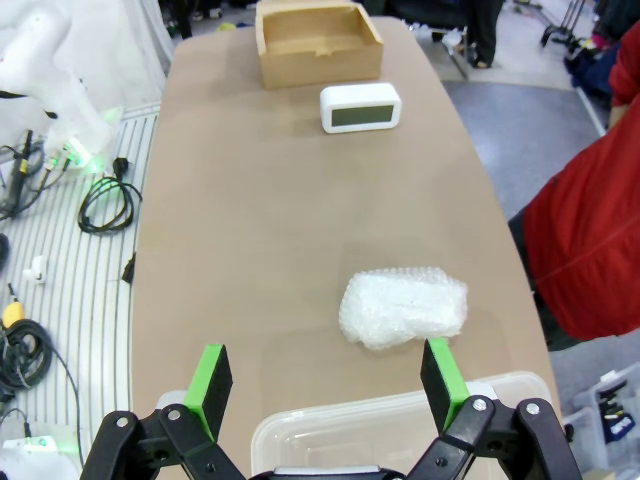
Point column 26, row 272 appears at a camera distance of 0.590 m.
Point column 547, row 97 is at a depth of 2.079 m.
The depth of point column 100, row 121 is 0.770 m.
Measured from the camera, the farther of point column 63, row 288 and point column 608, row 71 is point column 608, row 71.
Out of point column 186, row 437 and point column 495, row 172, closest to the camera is point column 186, row 437.
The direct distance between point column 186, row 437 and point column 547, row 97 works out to 2.807 m.
